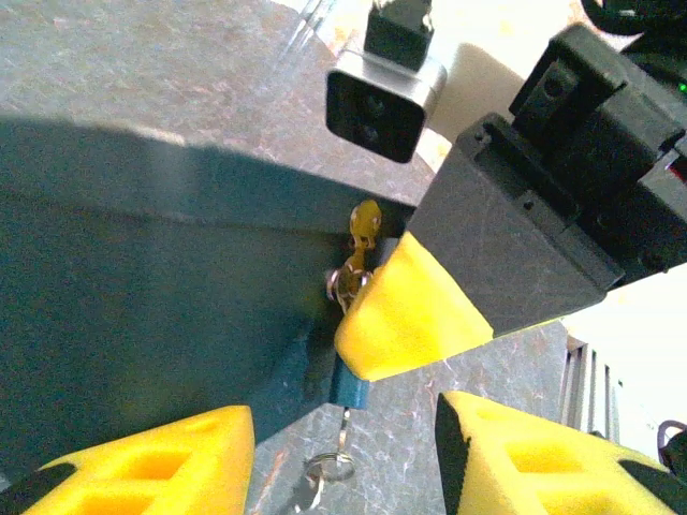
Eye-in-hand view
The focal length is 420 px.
Input: Estimate the left/right move needed to align the gripper with the key at pixel [351, 386].
Output: right: 0.002m
